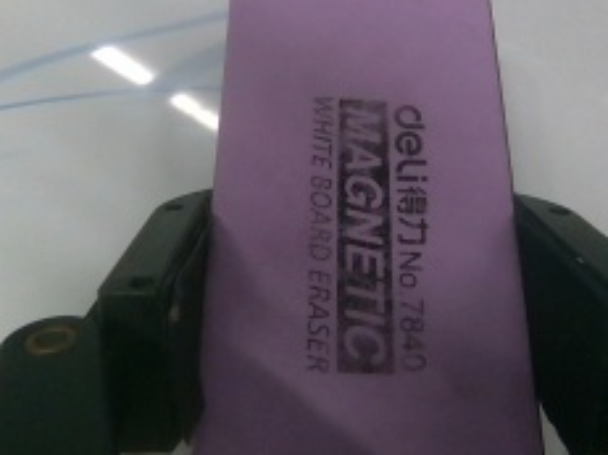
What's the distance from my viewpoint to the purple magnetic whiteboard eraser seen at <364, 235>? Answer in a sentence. The distance from the camera to the purple magnetic whiteboard eraser seen at <364, 235> is 8.1 centimetres.
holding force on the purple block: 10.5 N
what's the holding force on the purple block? The holding force on the purple block is 10.5 N.
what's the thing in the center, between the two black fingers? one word Eraser
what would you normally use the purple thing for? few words wiping marker off whiteboards
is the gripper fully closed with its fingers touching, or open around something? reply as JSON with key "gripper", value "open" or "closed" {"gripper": "open"}
